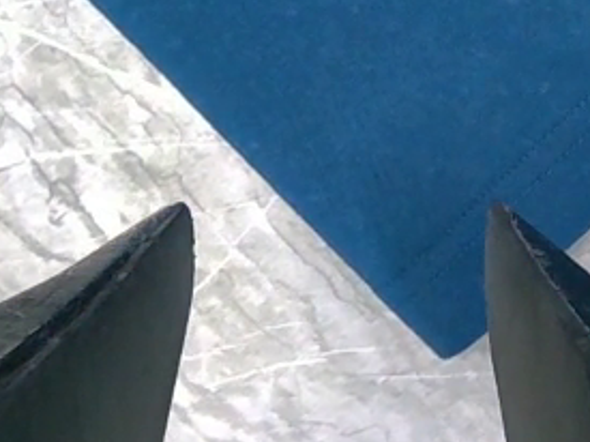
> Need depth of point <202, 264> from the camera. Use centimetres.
The camera is 23.5 centimetres from point <202, 264>.
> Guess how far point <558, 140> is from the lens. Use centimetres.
20.0 centimetres from the camera.
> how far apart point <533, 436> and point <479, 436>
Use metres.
roughly 0.138 metres
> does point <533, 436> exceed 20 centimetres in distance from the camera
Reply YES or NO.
NO
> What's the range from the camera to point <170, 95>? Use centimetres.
That's 21.9 centimetres.
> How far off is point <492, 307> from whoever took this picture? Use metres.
Roughly 0.139 metres.
